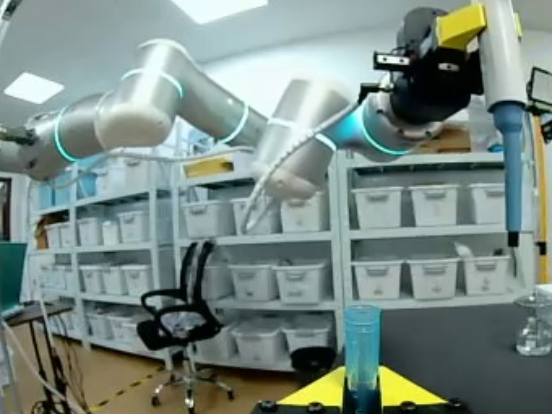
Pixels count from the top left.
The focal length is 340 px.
Compare pixel (400, 10) with pixel (88, 322): which one is closer to the camera?
Pixel (400, 10)

Next, the distance between pixel (158, 65) and pixel (197, 168). I need it in feet.
6.4 feet

Pixel (416, 309) vs pixel (229, 346): is the first one farther from the camera? True or false?
False

